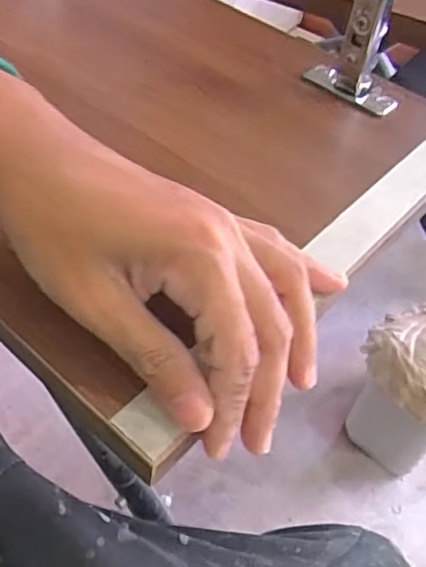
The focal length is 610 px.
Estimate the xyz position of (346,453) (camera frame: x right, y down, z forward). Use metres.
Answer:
(0.184, 0.237, 0.879)

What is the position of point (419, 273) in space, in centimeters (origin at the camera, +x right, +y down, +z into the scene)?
(35.1, -1.8, 108.6)

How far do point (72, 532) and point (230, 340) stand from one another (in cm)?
29.4

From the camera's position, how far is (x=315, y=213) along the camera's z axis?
332mm

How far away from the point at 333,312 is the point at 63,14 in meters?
0.654

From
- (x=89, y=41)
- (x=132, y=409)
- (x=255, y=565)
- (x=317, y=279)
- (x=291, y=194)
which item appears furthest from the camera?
(x=255, y=565)

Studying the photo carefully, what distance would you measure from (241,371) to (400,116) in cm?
24.1

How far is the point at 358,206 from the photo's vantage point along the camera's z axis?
0.339 meters

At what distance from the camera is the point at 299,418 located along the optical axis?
35.16 inches

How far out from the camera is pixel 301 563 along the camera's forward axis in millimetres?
473

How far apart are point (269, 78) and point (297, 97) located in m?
0.025

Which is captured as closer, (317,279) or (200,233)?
(200,233)

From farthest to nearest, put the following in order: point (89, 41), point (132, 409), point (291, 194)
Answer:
1. point (89, 41)
2. point (291, 194)
3. point (132, 409)

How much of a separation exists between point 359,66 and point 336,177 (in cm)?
8.4

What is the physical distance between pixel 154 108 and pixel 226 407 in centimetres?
21.0

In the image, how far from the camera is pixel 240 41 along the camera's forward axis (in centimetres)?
43.6

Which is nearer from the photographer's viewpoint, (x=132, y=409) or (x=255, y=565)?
(x=132, y=409)

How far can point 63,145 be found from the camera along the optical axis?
0.236m

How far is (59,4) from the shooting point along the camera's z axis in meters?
0.443

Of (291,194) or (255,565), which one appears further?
(255,565)

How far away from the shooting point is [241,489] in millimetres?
839

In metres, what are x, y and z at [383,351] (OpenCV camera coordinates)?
(0.195, 0.079, 0.730)

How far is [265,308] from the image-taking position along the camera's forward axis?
0.809 ft
